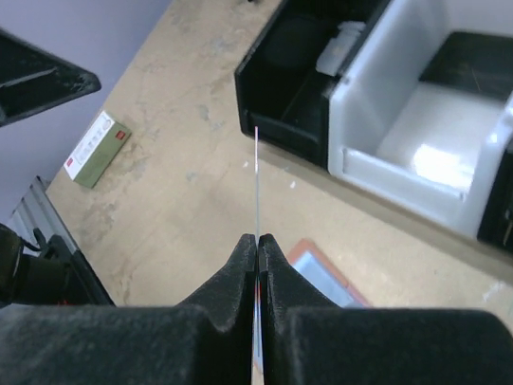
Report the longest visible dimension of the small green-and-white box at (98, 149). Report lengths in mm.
112 mm
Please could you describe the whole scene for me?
Dark gripper parts reach up from the bottom of the view over a light tan surface. Open black and white bins stand towards the upper right, and a small green-and-white box lies at the left. A flat item with a blue face and a reddish edge is partly hidden behind the gripper.
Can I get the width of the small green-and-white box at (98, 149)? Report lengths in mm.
61 mm
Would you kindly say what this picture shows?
The picture shows a robot's wrist camera view of a black gripper above a light tan surface with several objects on it.
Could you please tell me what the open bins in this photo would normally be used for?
Holding or storing items
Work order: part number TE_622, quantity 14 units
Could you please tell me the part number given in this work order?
TE_622
